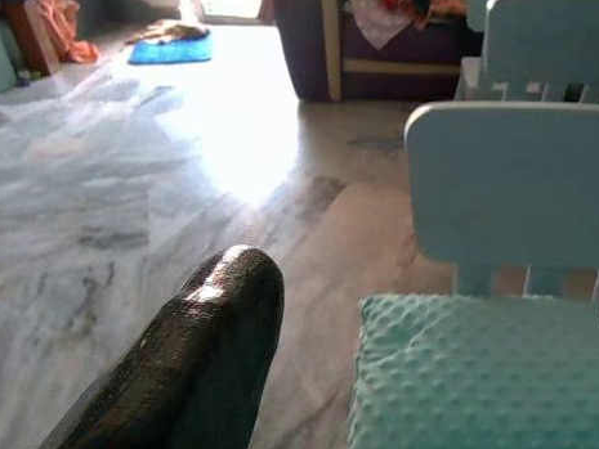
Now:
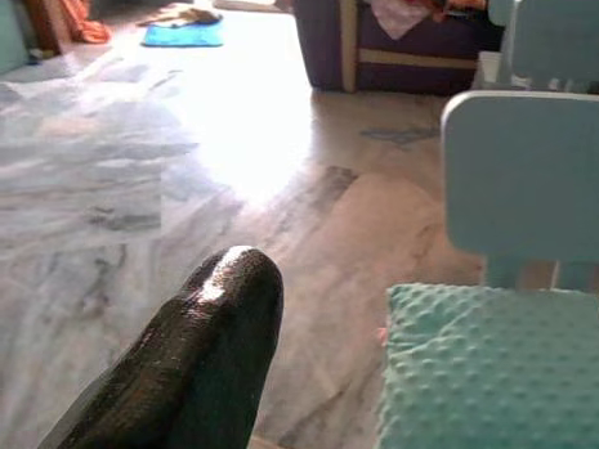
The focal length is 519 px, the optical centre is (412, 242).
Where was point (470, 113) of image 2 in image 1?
[433, 125]
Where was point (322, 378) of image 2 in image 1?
[310, 390]
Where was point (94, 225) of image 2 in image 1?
[82, 245]
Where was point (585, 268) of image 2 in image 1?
[557, 273]
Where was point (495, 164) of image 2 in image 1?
[458, 174]
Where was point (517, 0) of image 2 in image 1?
[489, 8]
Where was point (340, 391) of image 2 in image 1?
[328, 402]
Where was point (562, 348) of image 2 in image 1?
[528, 354]
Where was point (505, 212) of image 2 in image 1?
[472, 221]
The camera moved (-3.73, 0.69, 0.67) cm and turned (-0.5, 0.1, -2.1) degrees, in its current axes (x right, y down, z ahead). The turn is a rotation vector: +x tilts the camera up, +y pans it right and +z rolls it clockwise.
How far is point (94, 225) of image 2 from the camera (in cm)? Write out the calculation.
Same point in image 1: (82, 245)
Lens distortion: small
With the camera's turn undone = (82, 245) rotated by (0.5, -0.1, 2.1) degrees = (81, 228)
Shift in x = 81 - 94 = -13 px
Pixels from centre = 81 - 412 = -331 px
Depth = (focal length * move right - pixels from centre * move ahead) / shift = (519 * (-3.73) - (-331) * 0.67) / (-13) = (-1935.87 - (-221.77)) / (-13) = -1714.1 / (-13) = 131.9 cm
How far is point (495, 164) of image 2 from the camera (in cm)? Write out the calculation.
Same point in image 1: (458, 174)
Lens distortion: small
With the camera's turn undone = (458, 174) rotated by (0.5, -0.1, 2.1) degrees = (460, 171)
Shift in x = 460 - 495 = -35 px
Pixels from centre = 460 - 412 = 48 px
Depth = (focal length * move right - pixels from centre * move ahead) / shift = (519 * (-3.73) - 48 * 0.67) / (-35) = (-1935.87 - 32.16) / (-35) = -1968.03 / (-35) = 56.2 cm
